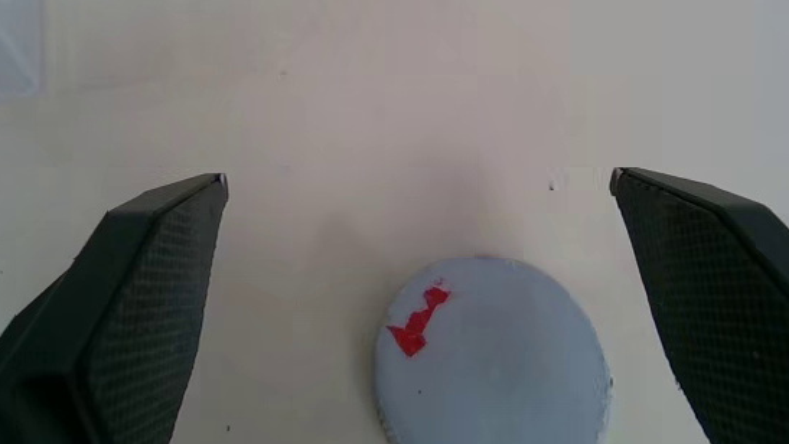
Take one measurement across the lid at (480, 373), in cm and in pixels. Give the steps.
Physical span ~ 4.6 cm
Edge pixels: (374, 373), (609, 373)
Span in pixels = 609 - 374 = 235 px
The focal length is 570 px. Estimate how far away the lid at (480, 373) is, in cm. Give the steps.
Distance from the camera = focal length * physical span / span in pixels = 570 * 4.6 / 235 = 11.2 cm
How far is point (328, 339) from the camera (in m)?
0.12
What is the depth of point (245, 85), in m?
0.16
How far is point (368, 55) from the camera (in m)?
0.17
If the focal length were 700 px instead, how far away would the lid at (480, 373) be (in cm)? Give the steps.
Distance from the camera = focal length * physical span / span in pixels = 700 * 4.6 / 235 = 13.7 cm
